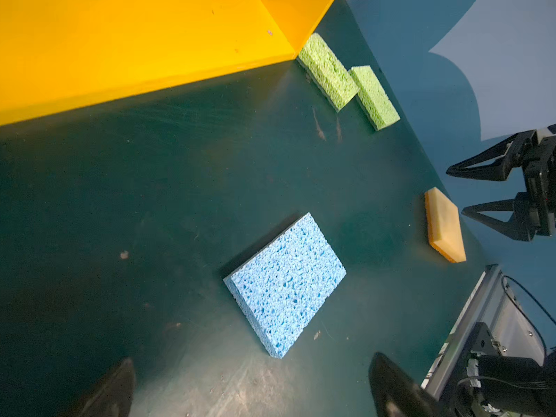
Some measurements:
If someone who confuses left with right were asked to point at the object on the right here, which would they point at, the yellow sponge seen at (445, 236) or the holey blue sponge seen at (280, 285)?
the holey blue sponge

Along the image's horizontal, which way should someone push the holey blue sponge seen at (280, 285) to move it toward the yellow sponge seen at (445, 236), right or left?
right

